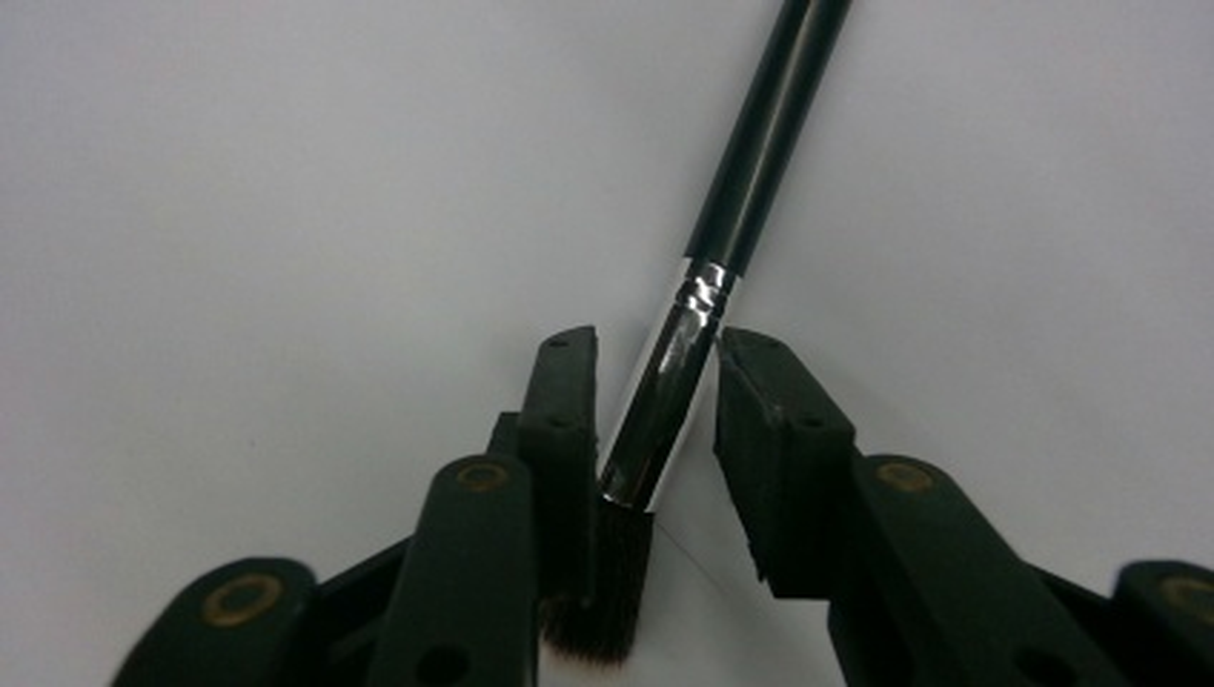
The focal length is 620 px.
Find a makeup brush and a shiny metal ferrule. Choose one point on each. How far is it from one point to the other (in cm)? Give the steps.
Makeup brush: at (588, 631), depth ≈ 9.6 cm
Shiny metal ferrule: at (651, 430), depth ≈ 10.6 cm
Gap across the image ≈ 3.1 cm
Depth gap = 10.6 − 9.6 = 1.0 cm
Distance = √(gap across the image² + depth gap²) = √(3.1² + 1.0²) = 3.3 cm
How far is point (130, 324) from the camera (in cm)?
12.2
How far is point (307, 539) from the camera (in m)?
0.122
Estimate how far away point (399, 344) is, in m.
0.121
